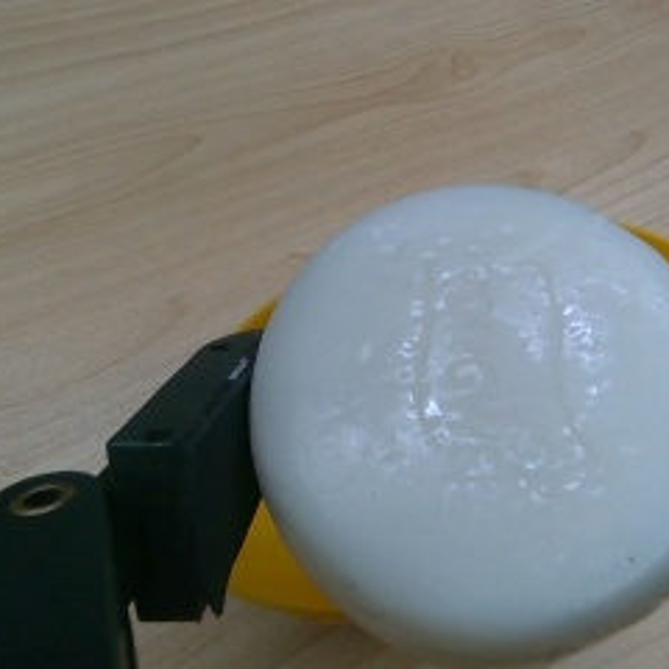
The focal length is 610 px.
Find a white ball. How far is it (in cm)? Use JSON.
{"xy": [494, 402], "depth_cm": 7.1}
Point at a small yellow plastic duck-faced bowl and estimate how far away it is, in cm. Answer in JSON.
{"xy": [271, 583], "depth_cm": 10.4}
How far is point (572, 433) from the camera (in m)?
0.070
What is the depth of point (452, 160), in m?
0.218
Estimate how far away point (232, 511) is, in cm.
7.8
